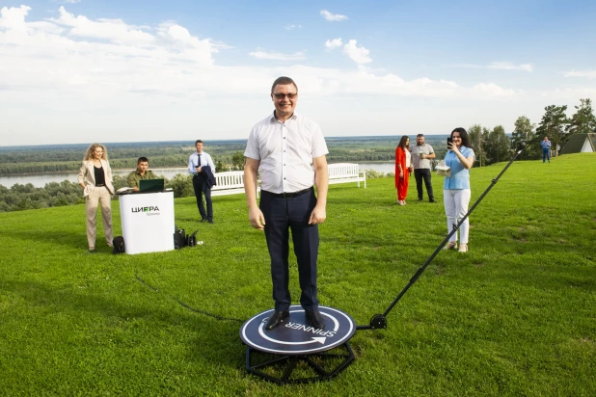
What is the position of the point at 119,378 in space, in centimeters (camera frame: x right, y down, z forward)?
(-158, 159, 370)

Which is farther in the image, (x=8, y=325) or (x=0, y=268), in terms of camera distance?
(x=0, y=268)

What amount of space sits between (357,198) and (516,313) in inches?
401

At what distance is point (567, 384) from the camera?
10.8ft

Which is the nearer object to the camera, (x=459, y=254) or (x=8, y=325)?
(x=8, y=325)

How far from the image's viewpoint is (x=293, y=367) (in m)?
3.56

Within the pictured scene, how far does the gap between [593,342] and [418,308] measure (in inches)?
66.4

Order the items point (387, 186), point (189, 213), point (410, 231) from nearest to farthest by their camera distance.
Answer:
point (410, 231) → point (189, 213) → point (387, 186)

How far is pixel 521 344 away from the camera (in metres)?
3.98

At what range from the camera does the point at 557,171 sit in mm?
21703

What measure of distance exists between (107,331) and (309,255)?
2.53m

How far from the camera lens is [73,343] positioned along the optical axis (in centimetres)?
439

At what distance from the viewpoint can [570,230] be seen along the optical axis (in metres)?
8.40

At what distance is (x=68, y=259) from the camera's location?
791cm

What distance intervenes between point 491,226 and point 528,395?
6495 mm

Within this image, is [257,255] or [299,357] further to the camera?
[257,255]

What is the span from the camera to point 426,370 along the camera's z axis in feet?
11.9

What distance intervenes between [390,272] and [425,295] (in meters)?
1.05

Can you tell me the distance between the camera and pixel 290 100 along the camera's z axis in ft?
12.2

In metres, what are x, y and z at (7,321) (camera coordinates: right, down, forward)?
(-3.48, 1.47, 5.00)

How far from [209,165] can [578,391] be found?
9.59m

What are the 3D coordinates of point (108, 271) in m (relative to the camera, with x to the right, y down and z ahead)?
(-3.21, 1.23, 7.06)

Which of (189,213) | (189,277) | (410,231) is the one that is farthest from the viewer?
(189,213)
